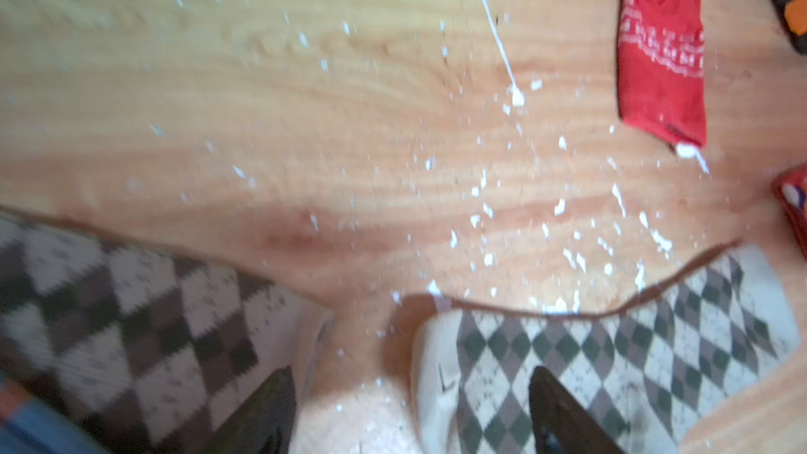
Operator: How far should I advance the hand so its fingertips are level with the red sock near [662, 30] in mm? Number only.
Robot: 228
Operator: wrist view, fingers at the red sock near [662, 30], up or down?
Robot: up
Operator: Left or right: which way must the jaws travel to line up with the red sock near [662, 30]?
Robot: right
